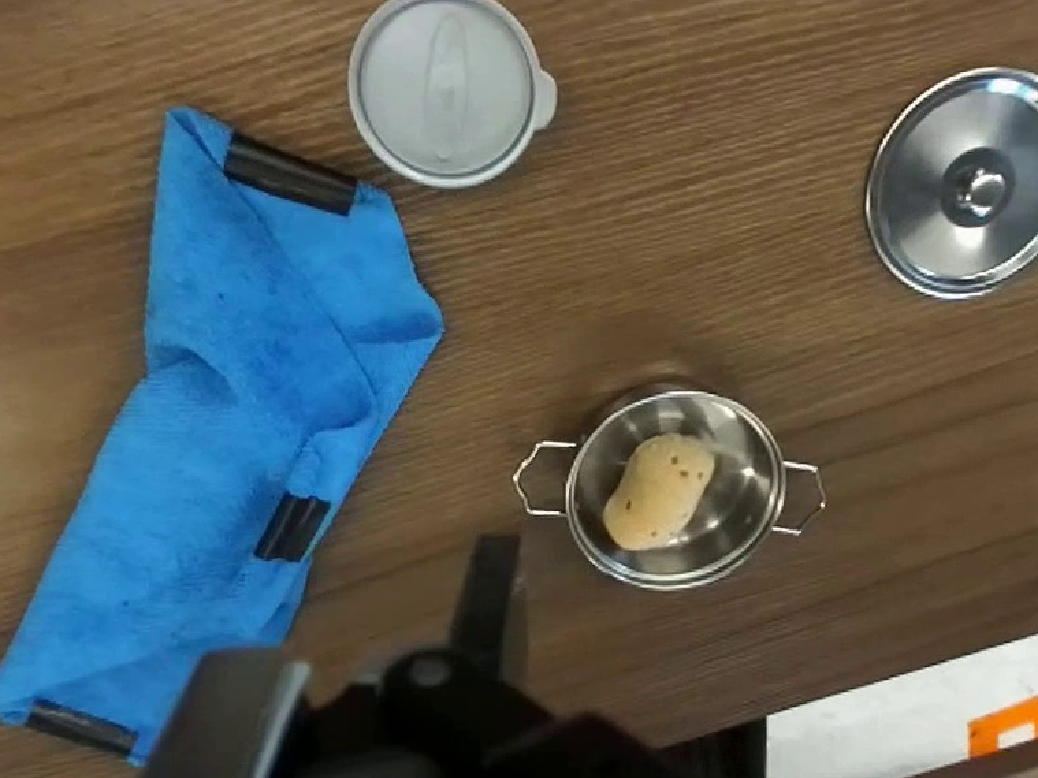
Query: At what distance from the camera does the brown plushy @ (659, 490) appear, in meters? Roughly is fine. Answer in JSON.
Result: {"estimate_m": 0.46}
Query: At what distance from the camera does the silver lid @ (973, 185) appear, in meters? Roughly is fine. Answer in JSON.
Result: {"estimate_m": 0.44}
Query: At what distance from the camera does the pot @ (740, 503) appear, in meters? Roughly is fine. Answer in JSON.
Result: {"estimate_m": 0.49}
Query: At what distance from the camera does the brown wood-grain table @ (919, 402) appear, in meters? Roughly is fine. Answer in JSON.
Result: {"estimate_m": 0.49}
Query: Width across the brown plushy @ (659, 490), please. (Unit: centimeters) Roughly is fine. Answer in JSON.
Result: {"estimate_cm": 4}
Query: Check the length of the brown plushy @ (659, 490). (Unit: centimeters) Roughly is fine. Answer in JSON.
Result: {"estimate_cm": 6}
